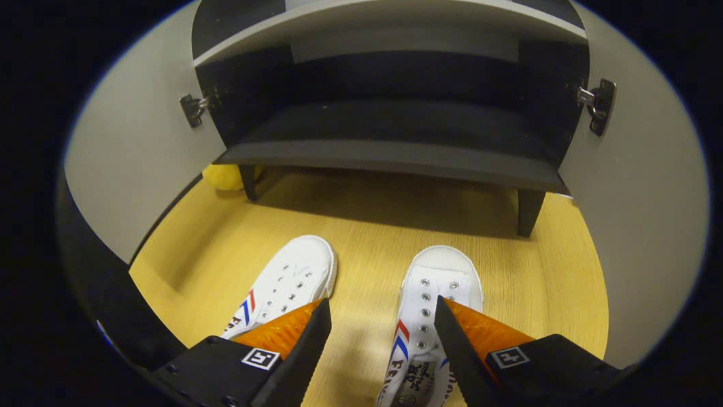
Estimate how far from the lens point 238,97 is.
Point 238,97 appears at a camera distance of 268 millimetres.
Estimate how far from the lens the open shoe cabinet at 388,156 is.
The open shoe cabinet at 388,156 appears at a camera distance of 196 millimetres.
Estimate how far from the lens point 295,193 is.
Point 295,193 appears at a camera distance of 363 millimetres.
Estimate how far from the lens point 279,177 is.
Point 279,177 appears at a camera distance of 408 millimetres.
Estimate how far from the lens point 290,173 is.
Point 290,173 appears at a camera distance of 413 millimetres.
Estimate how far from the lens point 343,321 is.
Point 343,321 appears at a camera distance of 198 millimetres.
